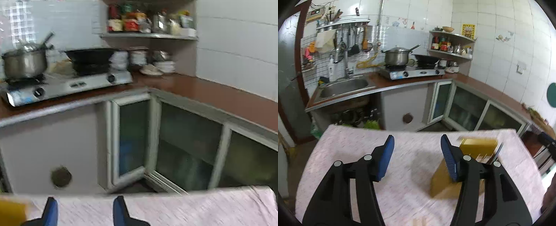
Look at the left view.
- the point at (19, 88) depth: 92 cm
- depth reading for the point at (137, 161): 151 cm
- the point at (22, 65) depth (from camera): 100 cm
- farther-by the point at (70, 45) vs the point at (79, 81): 43 cm
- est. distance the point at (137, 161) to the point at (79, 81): 69 cm
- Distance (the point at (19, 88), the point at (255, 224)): 102 cm
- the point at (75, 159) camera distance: 122 cm
